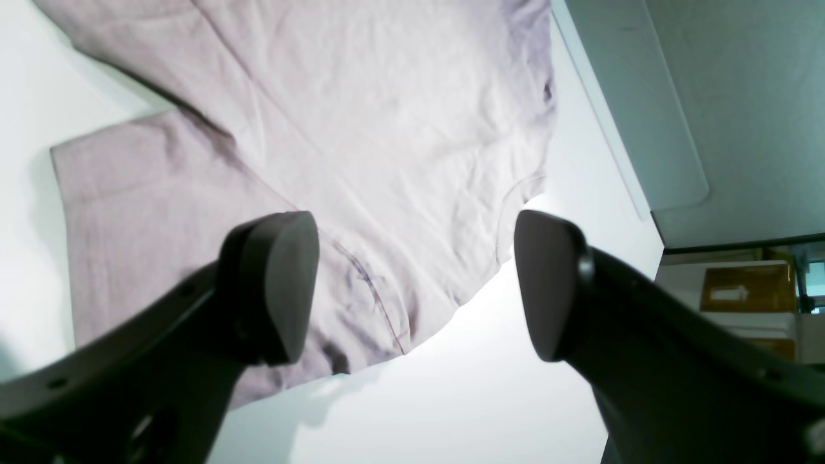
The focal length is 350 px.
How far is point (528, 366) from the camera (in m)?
0.44
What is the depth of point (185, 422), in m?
0.07
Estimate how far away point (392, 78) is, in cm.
31.7
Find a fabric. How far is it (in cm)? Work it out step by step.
Pixel: (362, 116)
Edge pixels: (64, 203), (523, 203)
Size in the image = 523 - 64 = 459 px
Actual size ≈ 40.5 cm
Distance = focal length · actual size / size in the image = 350 · 40.5 / 459 = 30.9 cm
